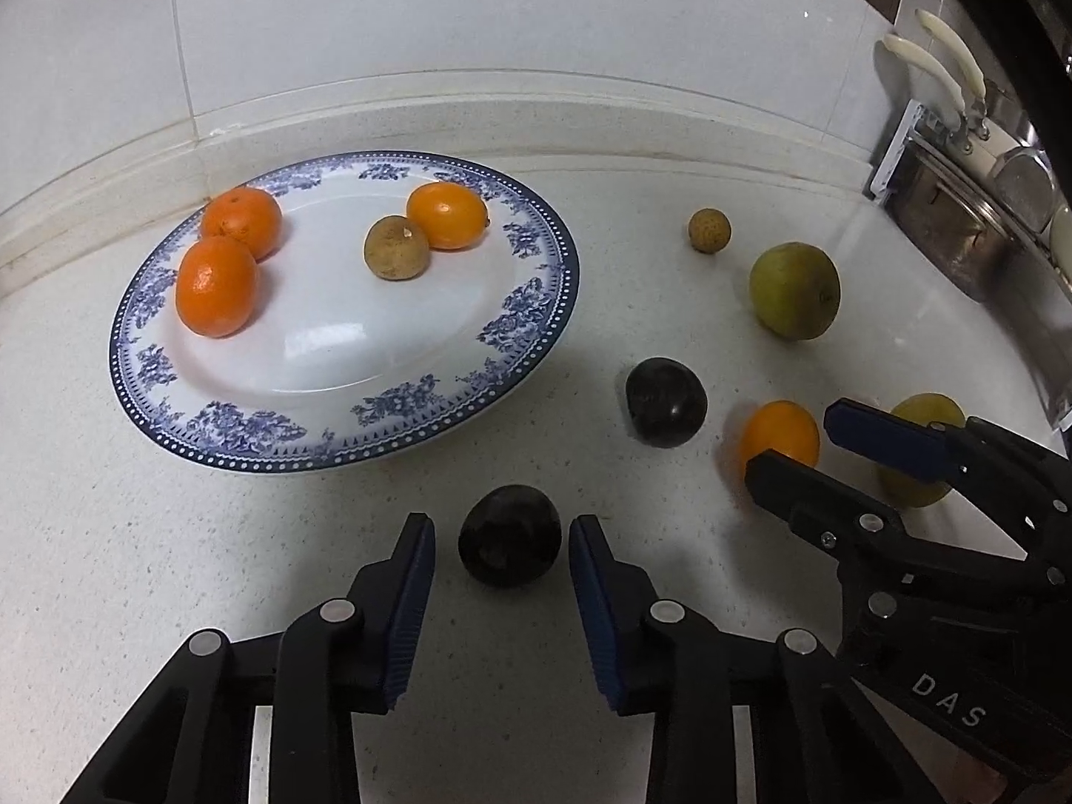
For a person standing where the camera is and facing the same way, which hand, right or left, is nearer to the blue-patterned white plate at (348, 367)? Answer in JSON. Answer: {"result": "left"}
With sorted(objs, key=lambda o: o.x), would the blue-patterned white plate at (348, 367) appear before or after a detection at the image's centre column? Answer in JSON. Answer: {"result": "before"}
